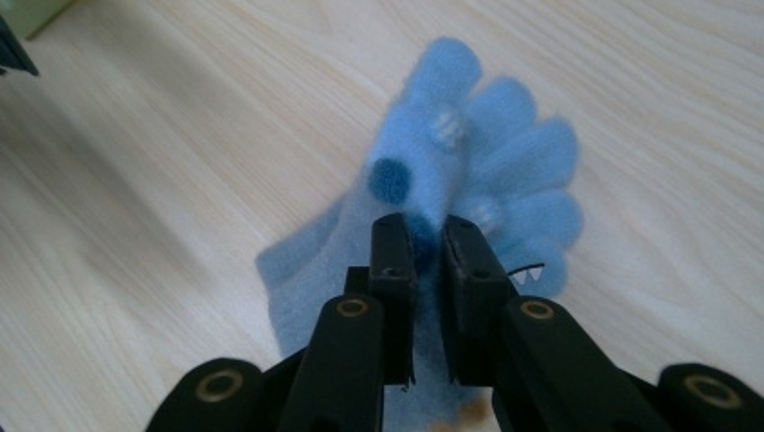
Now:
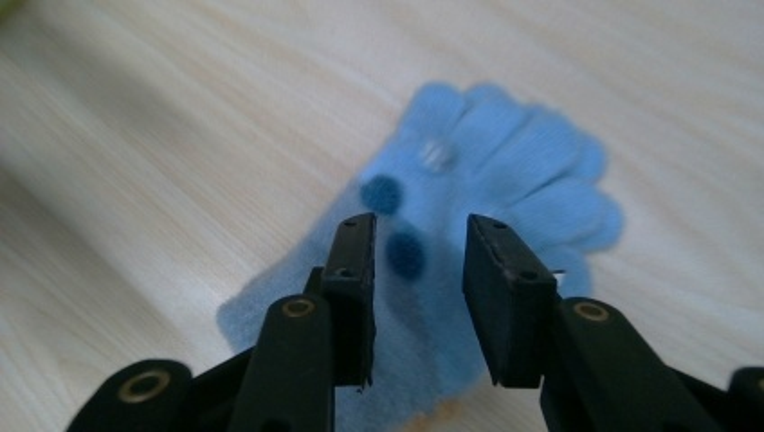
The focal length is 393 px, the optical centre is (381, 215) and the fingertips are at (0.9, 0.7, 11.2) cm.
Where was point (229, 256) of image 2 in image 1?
[249, 229]
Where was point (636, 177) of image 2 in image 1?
[599, 185]
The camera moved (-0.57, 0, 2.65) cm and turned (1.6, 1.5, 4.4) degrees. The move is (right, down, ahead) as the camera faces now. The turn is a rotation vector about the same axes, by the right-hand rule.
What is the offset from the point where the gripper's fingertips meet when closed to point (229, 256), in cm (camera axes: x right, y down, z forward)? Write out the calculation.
In image 1: (249, 229)
Lens distortion: small
With the camera's turn undone = (249, 229) rotated by (-1.6, -1.5, -4.4) degrees = (239, 251)
Disparity in x = 239 − 229 = 10 px
Pixels from centre = 239 − 381 = -142 px
Depth = (focal length × move right − pixels from centre × move ahead) ÷ disparity = (393 × (-0.57) − (-142) × 2.65) ÷ 10 = (-224.01 − (-376.3)) ÷ 10 = 152.29 ÷ 10 = 15.2 cm
Right of the camera = (x − centre x) × depth ÷ focal length = (229 − 381) × 15.2 ÷ 393 = -5.9 cm
Down from the camera = (y − centre y) × depth ÷ focal length = (256 − 215) × 15.2 ÷ 393 = 1.6 cm
Offset = (right, down, depth) − fingertips = (-5.9, 1.6, 15.2) − (0.9, 0.7, 11.2) = (-6.8, 0.9, 4.0) cm
Between the fingers? no
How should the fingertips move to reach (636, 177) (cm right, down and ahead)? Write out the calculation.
In image 1: (599, 185)
Lens distortion: small
With the camera's turn undone = (599, 185) rotated by (-1.6, -1.5, -4.4) degrees = (583, 180)
Disparity in x = 583 − 636 = -53 px
Pixels from centre = 583 − 381 = 202 px
Depth = (focal length × move right − pixels from centre × move ahead) ÷ disparity = (393 × (-0.57) − 202 × 2.65) ÷ (-53) = (-224.01 − 535.3) ÷ (-53) = -759.31 ÷ (-53) = 14.3 cm
Right of the camera = (x − centre x) × depth ÷ focal length = (636 − 381) × 14.3 ÷ 393 = 9.3 cm
Down from the camera = (y − centre y) × depth ÷ focal length = (177 − 215) × 14.3 ÷ 393 = -1.4 cm
Offset = (right, down, depth) − fingertips = (9.3, -1.4, 14.3) − (0.9, 0.7, 11.2) = (8.4, -2.1, 3.1) cm
Between the fingers? no
